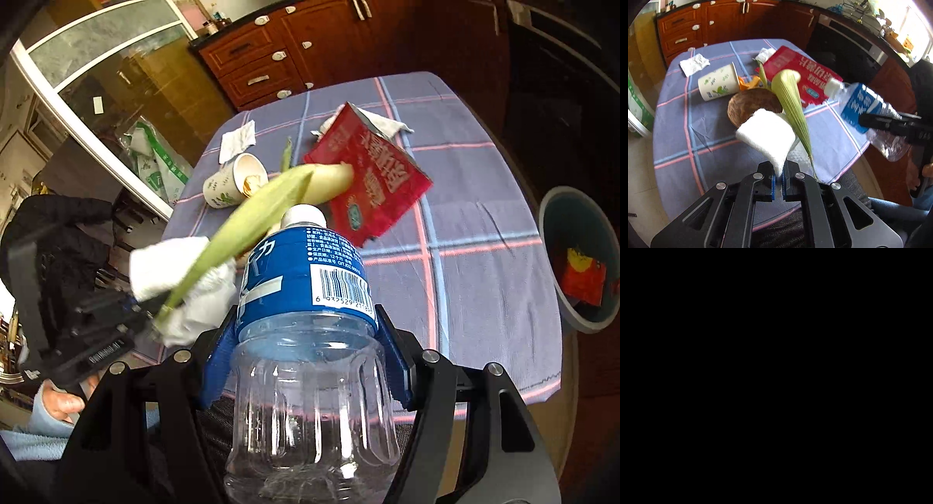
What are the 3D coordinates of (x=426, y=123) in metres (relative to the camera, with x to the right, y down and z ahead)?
(0.184, -0.196, 0.297)

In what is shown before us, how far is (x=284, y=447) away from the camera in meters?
0.056

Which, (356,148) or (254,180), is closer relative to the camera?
(356,148)

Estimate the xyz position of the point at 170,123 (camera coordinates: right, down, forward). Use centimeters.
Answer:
(-61.3, -56.4, 83.0)

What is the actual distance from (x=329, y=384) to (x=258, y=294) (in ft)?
0.149

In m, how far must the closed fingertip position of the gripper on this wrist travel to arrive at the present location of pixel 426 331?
0.117

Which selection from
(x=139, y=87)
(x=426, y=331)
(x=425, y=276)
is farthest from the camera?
(x=139, y=87)

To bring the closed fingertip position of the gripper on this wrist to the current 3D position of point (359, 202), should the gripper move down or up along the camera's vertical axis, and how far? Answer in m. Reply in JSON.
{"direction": "up", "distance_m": 0.081}

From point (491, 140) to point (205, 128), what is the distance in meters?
1.138

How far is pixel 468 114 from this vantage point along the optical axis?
27.7 cm

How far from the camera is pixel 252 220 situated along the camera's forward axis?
195mm

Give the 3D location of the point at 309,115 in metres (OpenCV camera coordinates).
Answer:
(0.004, -0.267, 0.418)

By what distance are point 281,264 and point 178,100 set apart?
3.630ft

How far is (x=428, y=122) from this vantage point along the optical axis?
0.970ft

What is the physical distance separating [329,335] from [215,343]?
0.144ft

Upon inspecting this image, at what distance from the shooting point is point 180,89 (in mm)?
791

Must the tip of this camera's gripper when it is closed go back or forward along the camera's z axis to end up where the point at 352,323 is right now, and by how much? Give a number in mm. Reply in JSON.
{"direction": "back", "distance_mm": 43}

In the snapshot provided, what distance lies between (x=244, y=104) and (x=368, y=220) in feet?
4.166

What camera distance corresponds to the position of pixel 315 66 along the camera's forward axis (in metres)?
0.913

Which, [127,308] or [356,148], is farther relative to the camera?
[356,148]

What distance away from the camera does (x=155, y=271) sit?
17.5 cm

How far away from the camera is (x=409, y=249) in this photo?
22.0cm

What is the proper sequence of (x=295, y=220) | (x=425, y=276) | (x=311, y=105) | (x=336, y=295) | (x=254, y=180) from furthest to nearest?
(x=311, y=105) > (x=254, y=180) > (x=425, y=276) > (x=295, y=220) > (x=336, y=295)

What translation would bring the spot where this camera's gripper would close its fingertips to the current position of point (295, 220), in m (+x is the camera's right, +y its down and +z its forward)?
(-0.007, -0.053, 0.005)

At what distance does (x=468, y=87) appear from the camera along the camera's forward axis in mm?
731

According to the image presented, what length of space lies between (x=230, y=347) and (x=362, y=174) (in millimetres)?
191

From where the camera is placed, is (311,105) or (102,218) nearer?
(311,105)
